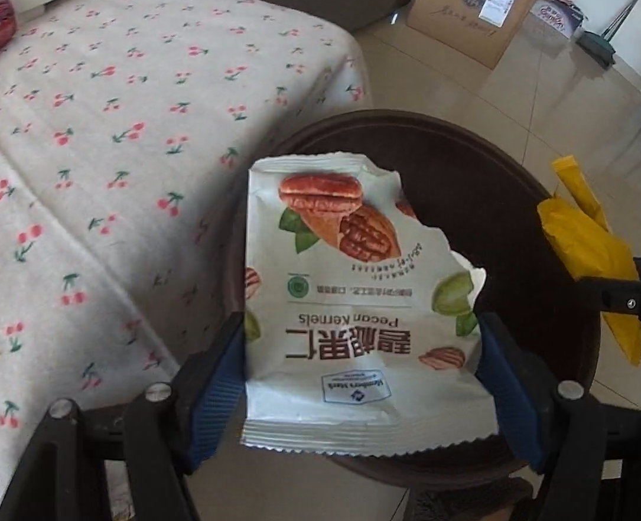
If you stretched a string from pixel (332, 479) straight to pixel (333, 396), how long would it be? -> 14.5 in
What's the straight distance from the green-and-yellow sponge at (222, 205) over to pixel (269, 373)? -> not visible
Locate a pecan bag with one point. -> (355, 304)
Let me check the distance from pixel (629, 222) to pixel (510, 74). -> 24.3 in
